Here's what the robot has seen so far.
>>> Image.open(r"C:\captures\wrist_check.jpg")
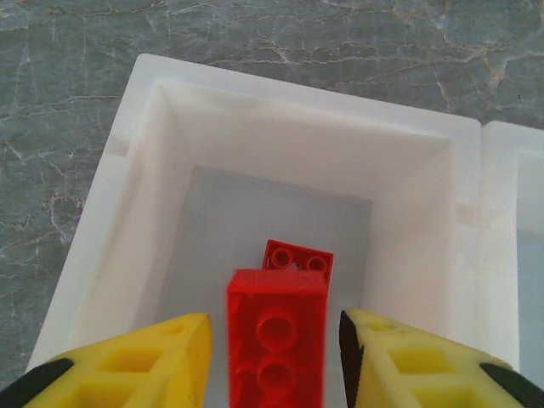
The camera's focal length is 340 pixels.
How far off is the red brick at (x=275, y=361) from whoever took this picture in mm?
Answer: 89
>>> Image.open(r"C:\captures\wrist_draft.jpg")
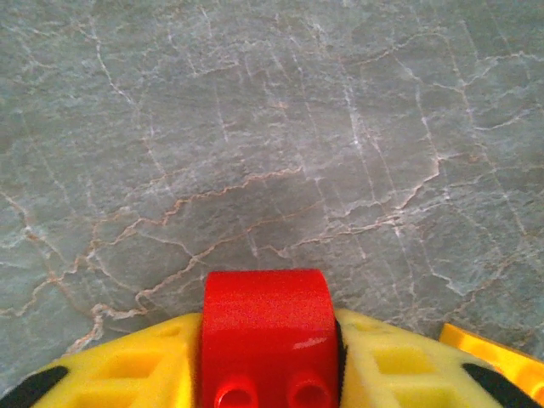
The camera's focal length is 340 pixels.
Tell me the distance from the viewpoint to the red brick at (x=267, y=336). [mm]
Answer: 76
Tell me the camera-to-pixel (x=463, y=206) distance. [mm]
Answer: 100
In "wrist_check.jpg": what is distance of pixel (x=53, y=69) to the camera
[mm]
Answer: 197
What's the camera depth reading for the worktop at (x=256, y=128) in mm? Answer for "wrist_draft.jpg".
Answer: 94
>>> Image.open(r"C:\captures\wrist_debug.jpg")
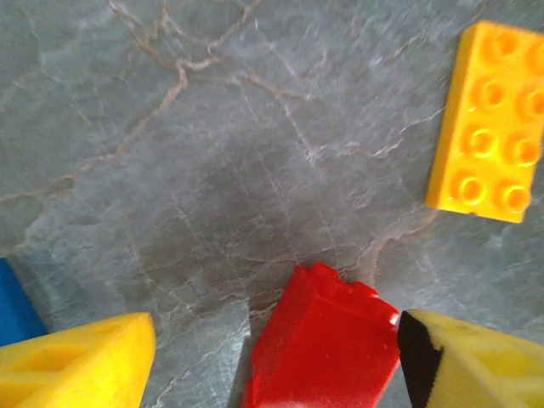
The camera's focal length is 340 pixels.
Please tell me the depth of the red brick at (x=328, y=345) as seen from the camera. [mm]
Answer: 95
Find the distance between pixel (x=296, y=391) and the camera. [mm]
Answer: 96
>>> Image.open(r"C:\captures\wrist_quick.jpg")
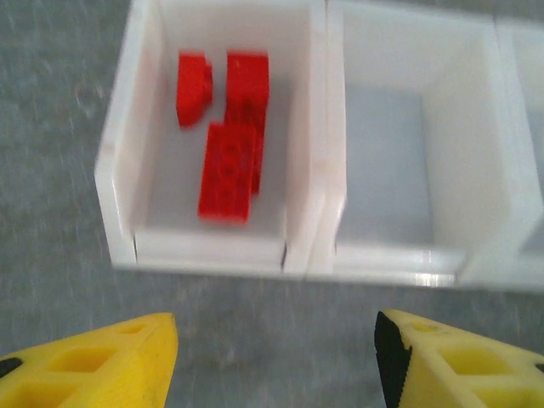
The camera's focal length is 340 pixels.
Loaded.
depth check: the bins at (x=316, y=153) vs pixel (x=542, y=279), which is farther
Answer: pixel (x=542, y=279)
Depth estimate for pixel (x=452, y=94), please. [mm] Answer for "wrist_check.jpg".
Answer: 207
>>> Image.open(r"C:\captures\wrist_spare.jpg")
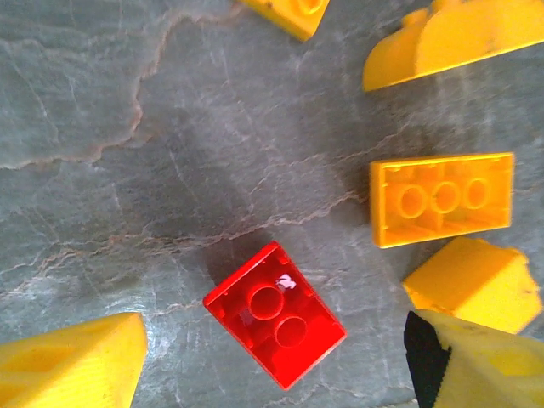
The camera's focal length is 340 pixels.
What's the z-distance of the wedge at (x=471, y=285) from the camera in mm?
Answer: 134
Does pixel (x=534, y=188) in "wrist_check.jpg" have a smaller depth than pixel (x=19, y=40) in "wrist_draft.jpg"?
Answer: nope
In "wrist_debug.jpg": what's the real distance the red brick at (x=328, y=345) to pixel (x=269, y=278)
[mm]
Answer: 35
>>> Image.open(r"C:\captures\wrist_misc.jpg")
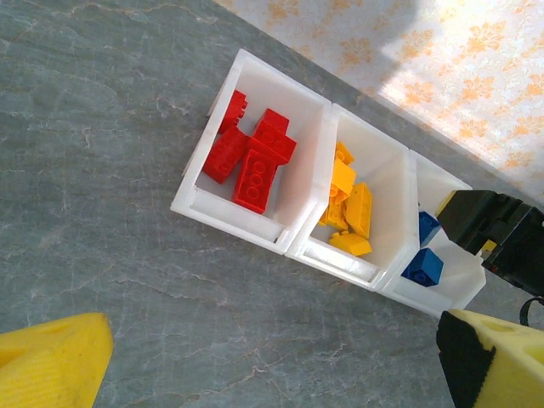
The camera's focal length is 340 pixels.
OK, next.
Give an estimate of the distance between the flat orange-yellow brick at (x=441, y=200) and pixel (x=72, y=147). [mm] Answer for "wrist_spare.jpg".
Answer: 140
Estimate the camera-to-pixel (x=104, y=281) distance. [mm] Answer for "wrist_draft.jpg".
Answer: 91
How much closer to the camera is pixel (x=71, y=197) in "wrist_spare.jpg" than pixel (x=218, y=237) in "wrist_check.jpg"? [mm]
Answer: 61
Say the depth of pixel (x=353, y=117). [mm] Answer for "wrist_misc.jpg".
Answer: 392
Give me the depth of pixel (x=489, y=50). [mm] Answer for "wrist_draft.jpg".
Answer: 100
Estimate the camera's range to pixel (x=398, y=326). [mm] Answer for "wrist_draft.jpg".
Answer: 99
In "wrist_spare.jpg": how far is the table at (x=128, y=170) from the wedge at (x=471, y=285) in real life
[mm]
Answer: 139
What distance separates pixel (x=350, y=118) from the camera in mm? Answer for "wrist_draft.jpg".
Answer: 97
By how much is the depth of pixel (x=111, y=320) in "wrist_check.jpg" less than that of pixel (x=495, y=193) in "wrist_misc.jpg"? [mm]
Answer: 199
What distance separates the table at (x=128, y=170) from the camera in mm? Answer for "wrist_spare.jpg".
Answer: 116
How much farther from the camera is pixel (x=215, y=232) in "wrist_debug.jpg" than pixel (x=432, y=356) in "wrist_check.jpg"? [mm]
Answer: 50
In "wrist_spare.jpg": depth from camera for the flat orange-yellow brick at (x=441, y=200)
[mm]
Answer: 136
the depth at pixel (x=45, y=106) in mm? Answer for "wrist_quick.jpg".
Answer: 255
